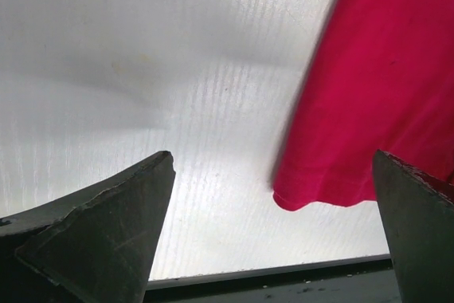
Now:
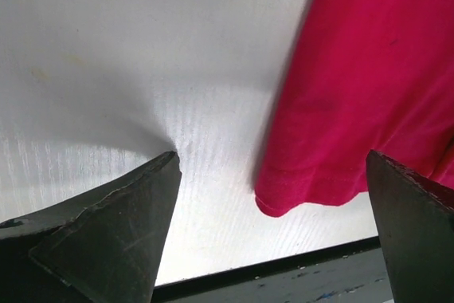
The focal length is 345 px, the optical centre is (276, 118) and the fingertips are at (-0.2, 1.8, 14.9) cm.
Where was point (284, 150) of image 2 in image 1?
[301, 149]
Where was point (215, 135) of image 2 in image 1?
[242, 133]
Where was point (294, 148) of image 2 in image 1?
[309, 148]
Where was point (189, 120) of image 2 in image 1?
[222, 118]
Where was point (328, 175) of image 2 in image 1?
[337, 177]
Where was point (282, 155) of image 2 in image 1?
[299, 152]
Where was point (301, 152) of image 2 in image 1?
[315, 152]
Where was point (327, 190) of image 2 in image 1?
[337, 191]
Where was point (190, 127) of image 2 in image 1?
[222, 124]
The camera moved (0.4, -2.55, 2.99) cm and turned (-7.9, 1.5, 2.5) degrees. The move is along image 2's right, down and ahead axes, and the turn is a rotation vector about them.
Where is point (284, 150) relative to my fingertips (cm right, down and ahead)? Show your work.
In image 1: (301, 149)
Lens distortion: small
Corrected for the turn = (301, 149) rotated by (7.9, -1.5, -2.5) degrees = (292, 100)
Shift in y = 100 - 150 = -50 px
Pixels from centre = 100 - 118 = -18 px
Depth = (focal length * move down - pixels from centre * move ahead) / shift = (345 * (-2.55) - (-18) * 2.99) / (-50) = (-879.75 - (-53.82)) / (-50) = -825.93 / (-50) = 16.5 cm
Right of the camera = (x - centre x) * depth / focal length = (284 - 276) * 16.5 / 345 = 0.4 cm
Down from the camera = (y - centre y) * depth / focal length = (150 - 118) * 16.5 / 345 = 1.5 cm
From the fingertips = (right, down, depth) - fingertips = (0.4, 1.5, 16.5) - (-0.2, 1.8, 14.9) = (0.6, -0.3, 1.6) cm
Would closing now pinch that exact spot? maybe
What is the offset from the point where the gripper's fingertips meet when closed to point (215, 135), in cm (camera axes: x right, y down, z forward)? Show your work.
In image 1: (242, 133)
Lens distortion: small
Corrected for the turn = (242, 133) rotated by (7.9, -1.5, -2.5) degrees = (232, 87)
Shift in y = 87 - 135 = -48 px
Pixels from centre = 87 - 118 = -31 px
Depth = (focal length * move down - pixels from centre * move ahead) / shift = (345 * (-2.55) - (-31) * 2.99) / (-48) = (-879.75 - (-92.69)) / (-48) = -787.06 / (-48) = 16.4 cm
Right of the camera = (x - centre x) * depth / focal length = (215 - 276) * 16.4 / 345 = -2.9 cm
Down from the camera = (y - centre y) * depth / focal length = (135 - 118) * 16.4 / 345 = 0.8 cm
From the fingertips = (right, down, depth) - fingertips = (-2.9, 0.8, 16.4) - (-0.2, 1.8, 14.9) = (-2.7, -1.0, 1.5) cm
Would closing now pinch that exact spot? no
